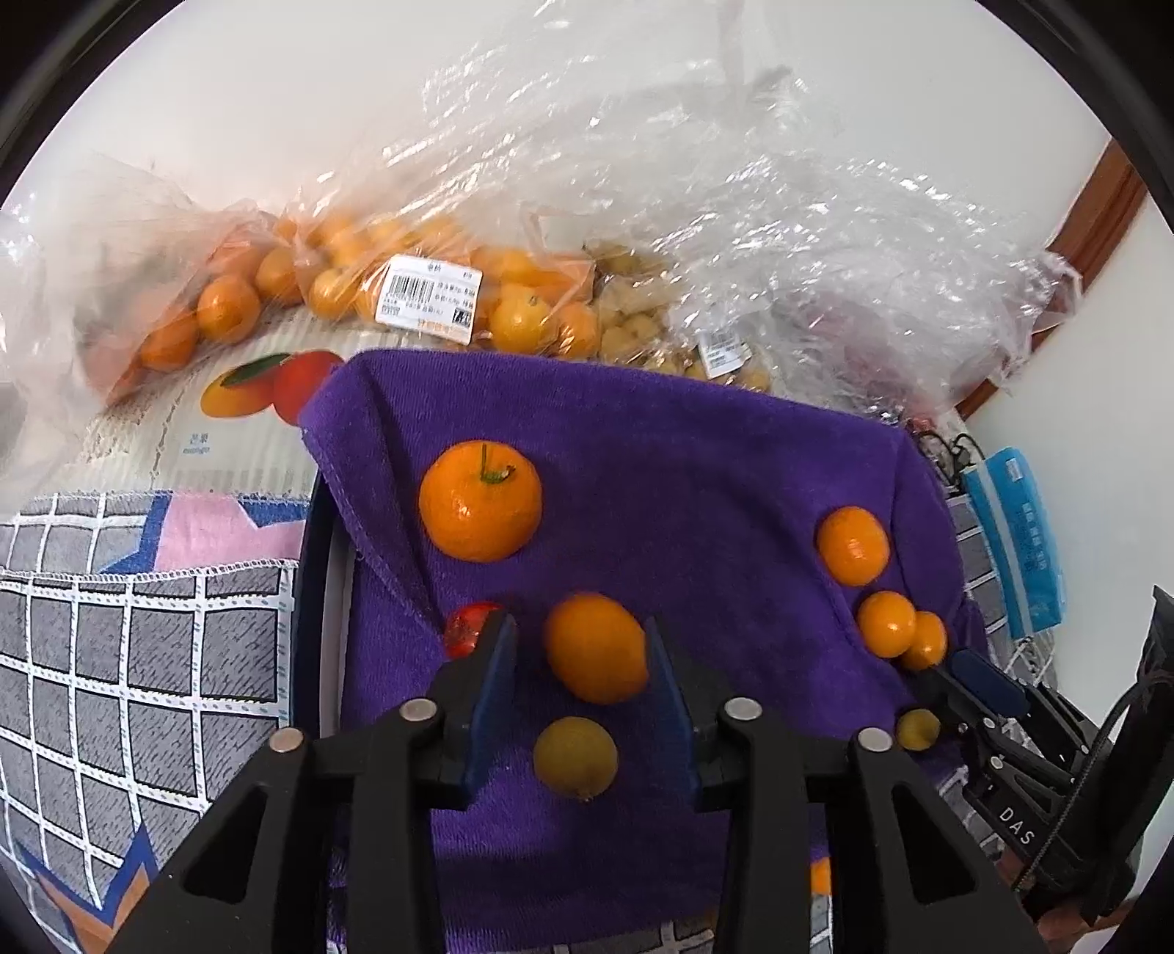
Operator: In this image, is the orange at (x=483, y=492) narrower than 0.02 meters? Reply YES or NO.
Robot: NO
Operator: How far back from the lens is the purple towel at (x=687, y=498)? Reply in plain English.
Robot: I'd say 0.204 meters.
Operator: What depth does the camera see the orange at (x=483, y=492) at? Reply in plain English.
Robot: Close to 0.140 meters.
